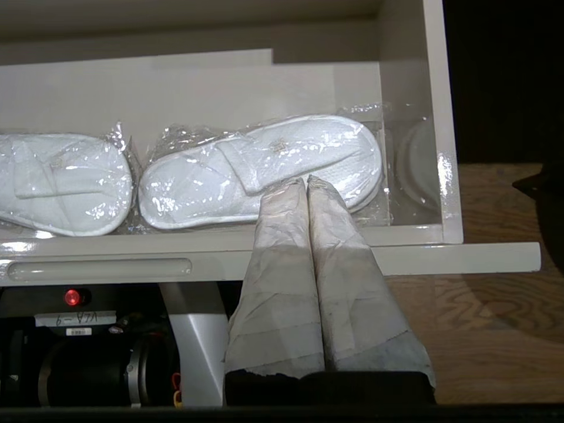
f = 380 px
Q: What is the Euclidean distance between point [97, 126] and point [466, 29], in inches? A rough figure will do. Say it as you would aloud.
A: thirty-four inches
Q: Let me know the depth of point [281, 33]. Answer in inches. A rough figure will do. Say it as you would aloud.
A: eighteen inches
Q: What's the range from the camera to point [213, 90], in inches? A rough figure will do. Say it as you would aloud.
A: eighteen inches
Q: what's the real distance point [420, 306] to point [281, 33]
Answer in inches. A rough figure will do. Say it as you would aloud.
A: twenty-five inches
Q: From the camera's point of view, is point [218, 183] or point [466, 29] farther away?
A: point [466, 29]
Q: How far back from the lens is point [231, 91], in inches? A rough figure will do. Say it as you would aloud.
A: eighteen inches
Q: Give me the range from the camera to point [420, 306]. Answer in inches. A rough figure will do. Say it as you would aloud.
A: thirty-two inches
